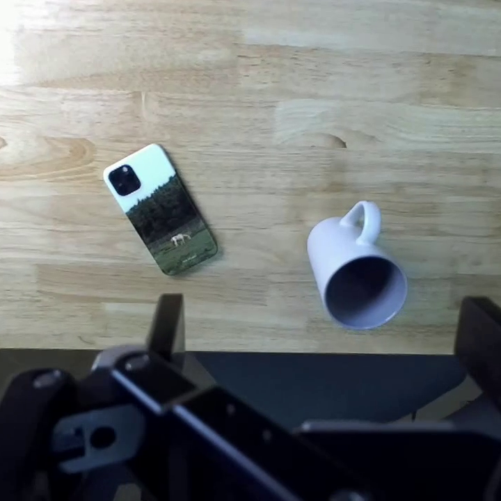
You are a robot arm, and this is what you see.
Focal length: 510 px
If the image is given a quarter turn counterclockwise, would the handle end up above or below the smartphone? above
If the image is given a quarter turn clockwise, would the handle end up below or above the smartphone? below
